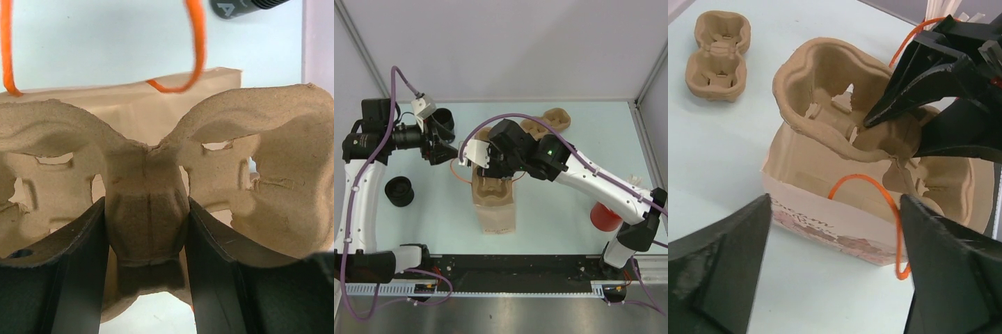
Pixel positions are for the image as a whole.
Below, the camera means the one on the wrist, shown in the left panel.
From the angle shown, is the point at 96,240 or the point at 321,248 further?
the point at 321,248

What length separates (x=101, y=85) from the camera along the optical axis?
0.402 metres

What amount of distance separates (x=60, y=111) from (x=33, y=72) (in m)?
0.307

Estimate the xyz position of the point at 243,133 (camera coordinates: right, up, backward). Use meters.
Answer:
(0.036, 0.016, -0.133)

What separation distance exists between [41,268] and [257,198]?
5.93 inches

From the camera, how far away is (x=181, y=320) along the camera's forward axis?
0.542m

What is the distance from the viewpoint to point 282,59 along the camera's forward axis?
57.5cm

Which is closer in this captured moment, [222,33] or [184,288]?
[184,288]

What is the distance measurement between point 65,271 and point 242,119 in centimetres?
9.3

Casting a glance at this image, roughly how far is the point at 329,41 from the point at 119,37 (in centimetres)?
45.5

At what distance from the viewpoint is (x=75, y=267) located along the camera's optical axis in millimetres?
72

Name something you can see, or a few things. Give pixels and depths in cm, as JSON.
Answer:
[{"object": "cardboard cup carrier", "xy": [271, 160], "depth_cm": 16.6}]

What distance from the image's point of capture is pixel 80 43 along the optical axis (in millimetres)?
378

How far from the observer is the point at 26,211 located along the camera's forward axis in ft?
0.501

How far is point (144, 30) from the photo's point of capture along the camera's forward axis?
1.382 feet

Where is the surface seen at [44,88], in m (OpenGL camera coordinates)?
(-0.169, 0.109, -0.363)

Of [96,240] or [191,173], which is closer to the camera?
[96,240]

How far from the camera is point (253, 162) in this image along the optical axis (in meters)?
0.176
